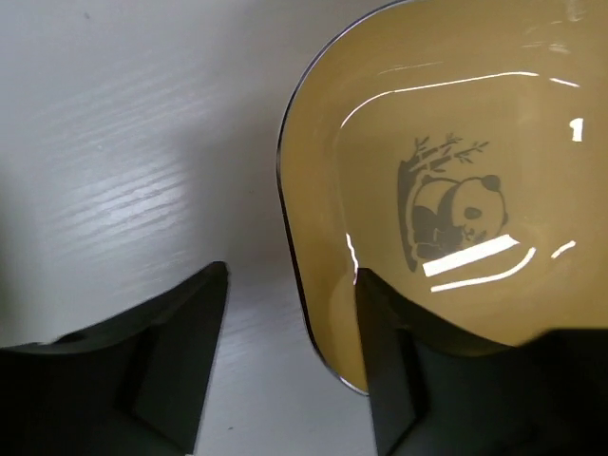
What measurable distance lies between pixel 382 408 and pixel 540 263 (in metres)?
0.124

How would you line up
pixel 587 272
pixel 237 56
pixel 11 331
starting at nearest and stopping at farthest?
pixel 237 56 → pixel 11 331 → pixel 587 272

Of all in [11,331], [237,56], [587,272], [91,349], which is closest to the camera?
[91,349]

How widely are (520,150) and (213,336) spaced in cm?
14.5

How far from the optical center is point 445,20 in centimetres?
13.7

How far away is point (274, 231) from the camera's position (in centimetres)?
15.4

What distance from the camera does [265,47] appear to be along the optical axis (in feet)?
0.440

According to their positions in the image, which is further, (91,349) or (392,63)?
(392,63)

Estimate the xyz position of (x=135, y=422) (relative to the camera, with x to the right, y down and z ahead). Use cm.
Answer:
(-3.3, 3.8, 7.3)

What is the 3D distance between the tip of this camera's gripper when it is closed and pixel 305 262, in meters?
0.009

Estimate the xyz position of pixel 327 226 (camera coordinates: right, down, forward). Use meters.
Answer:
(0.010, -0.002, 0.154)

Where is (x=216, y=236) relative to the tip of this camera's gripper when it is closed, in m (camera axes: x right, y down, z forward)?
(-0.030, -0.015, 0.003)

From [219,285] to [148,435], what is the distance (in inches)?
2.58

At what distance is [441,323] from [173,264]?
10.9 cm

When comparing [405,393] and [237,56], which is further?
[237,56]

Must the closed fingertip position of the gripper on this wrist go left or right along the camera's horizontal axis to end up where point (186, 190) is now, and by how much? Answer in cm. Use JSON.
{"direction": "left", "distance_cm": 4.0}

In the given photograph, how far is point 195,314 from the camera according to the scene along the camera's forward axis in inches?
4.33

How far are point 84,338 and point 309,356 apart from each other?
116 millimetres

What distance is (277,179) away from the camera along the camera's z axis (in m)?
0.147

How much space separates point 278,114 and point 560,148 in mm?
121

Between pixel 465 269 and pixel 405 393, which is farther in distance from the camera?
pixel 465 269

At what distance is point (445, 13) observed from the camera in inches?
5.37

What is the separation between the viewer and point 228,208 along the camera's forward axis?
0.150 m

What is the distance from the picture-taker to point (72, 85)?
0.428 feet

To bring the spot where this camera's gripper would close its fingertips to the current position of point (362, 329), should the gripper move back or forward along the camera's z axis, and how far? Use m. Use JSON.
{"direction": "back", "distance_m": 0.023}

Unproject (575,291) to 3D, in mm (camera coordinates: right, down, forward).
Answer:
(132, 29, 180)

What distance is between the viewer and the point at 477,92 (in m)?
0.147
